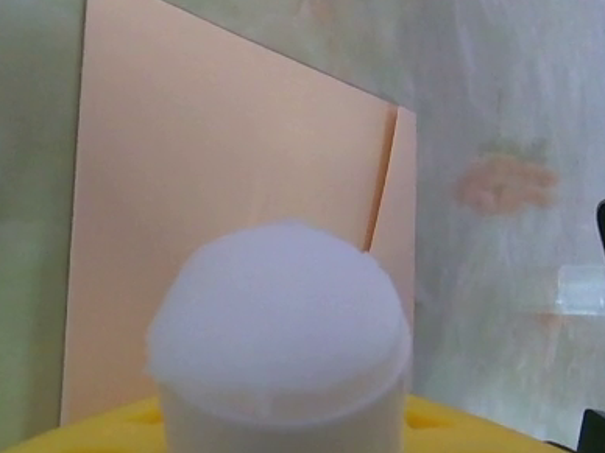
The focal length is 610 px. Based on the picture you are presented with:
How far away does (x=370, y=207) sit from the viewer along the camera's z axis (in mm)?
162

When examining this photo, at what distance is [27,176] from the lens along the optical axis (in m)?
0.08

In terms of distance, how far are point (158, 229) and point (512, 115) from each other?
0.693 feet

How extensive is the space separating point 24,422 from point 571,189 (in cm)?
34.4

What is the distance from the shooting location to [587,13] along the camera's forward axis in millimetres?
436

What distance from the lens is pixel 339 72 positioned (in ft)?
0.50

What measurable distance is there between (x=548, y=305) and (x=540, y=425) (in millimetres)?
57

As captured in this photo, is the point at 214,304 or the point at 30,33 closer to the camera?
the point at 214,304

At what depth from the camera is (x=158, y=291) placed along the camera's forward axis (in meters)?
0.10

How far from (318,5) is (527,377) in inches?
7.67

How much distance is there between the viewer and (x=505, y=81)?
0.877 feet

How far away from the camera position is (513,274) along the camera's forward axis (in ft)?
0.86

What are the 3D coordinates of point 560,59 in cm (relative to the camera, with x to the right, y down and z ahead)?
(15.1, -9.8, 35.8)

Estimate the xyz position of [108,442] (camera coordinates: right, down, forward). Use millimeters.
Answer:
(-23, 26, 74)

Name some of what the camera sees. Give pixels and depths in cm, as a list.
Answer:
- white glue stick (279,347): 4.9 cm
- envelope (233,192): 11.8 cm

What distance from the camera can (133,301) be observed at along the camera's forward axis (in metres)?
0.10

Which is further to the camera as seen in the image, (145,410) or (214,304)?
(145,410)

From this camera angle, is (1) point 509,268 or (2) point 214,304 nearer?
(2) point 214,304
